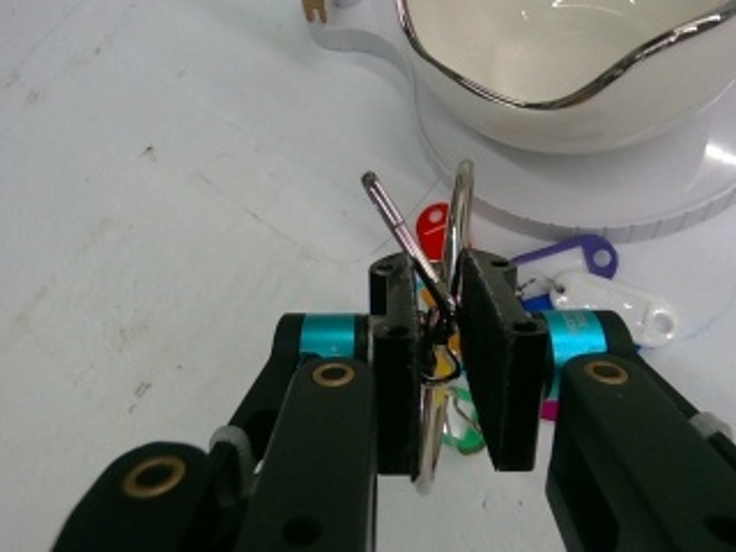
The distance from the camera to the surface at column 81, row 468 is 24 centimetres.
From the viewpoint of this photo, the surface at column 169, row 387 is 24 centimetres away.
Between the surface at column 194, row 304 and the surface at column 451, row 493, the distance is 15 centimetres.
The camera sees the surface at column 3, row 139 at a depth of 35 centimetres.
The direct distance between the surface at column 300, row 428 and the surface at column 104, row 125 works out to 33 centimetres.
